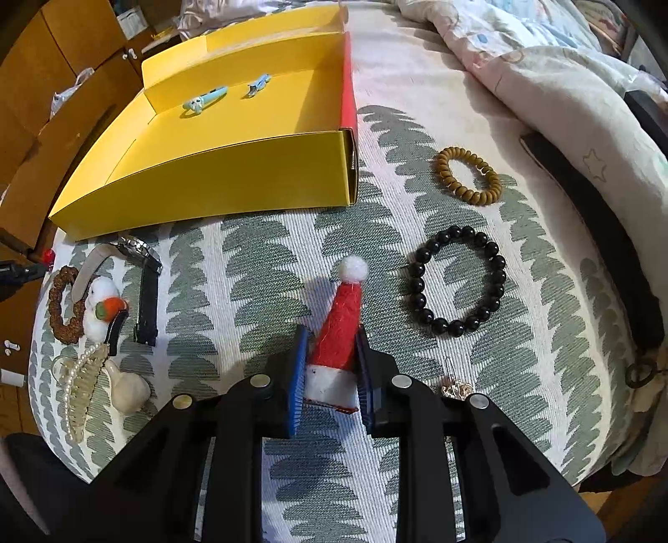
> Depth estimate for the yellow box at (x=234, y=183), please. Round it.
~14 centimeters
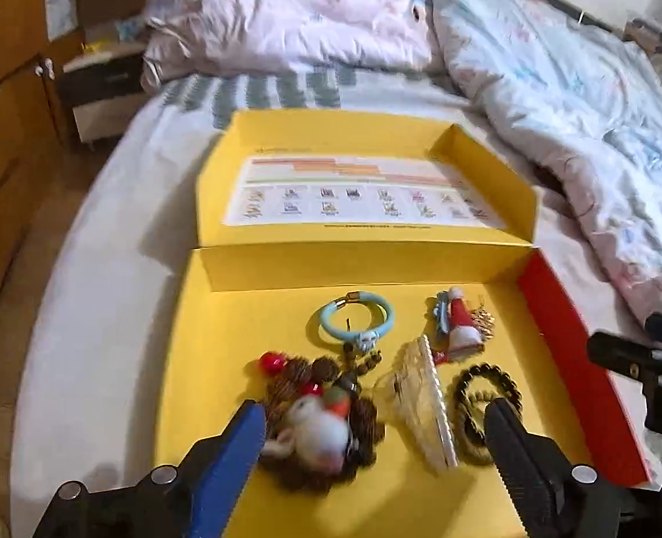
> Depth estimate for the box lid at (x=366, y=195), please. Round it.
~37 centimeters
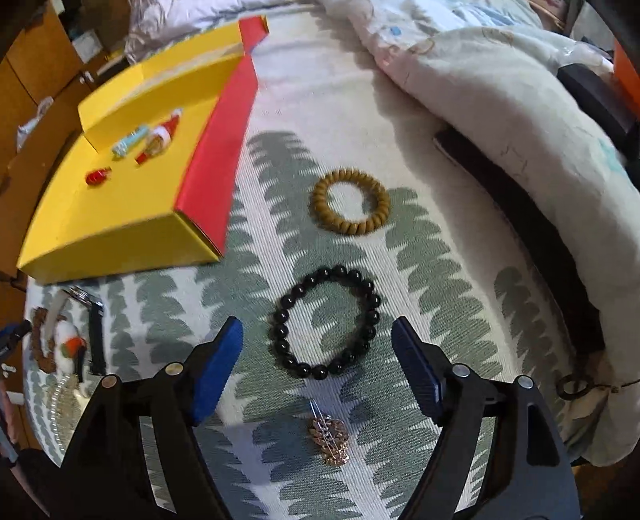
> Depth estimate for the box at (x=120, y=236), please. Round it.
~12 centimeters
